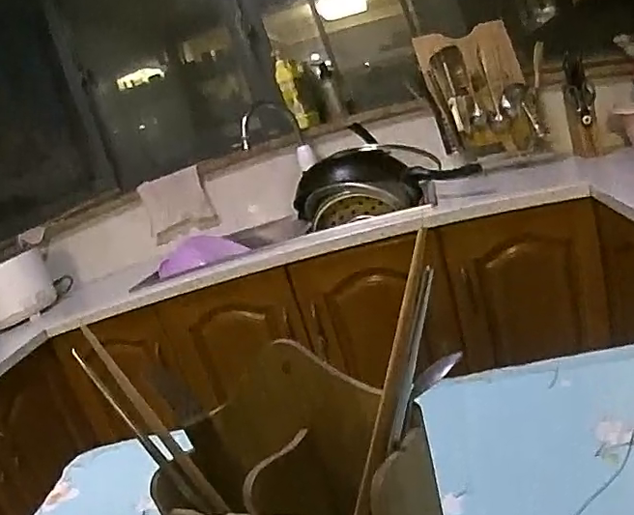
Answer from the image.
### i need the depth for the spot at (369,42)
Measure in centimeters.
It's about 187.1 centimeters away.

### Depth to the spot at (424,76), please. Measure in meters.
Depth: 1.566 meters.

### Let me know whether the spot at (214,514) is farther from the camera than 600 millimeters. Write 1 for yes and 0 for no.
0

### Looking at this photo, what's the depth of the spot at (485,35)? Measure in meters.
I'd estimate 1.548 meters.

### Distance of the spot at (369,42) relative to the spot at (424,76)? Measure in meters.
Roughly 0.390 meters.

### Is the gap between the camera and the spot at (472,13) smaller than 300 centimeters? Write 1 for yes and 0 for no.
1

